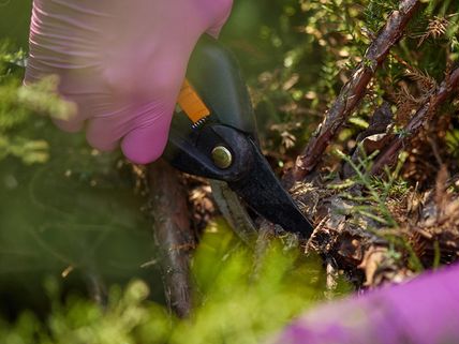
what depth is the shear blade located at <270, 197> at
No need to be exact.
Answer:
~592 mm
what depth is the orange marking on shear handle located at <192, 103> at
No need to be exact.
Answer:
~594 mm
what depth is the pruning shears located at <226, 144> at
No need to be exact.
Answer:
~590 mm
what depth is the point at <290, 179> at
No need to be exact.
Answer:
~626 mm
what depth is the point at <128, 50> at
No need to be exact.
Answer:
~571 mm
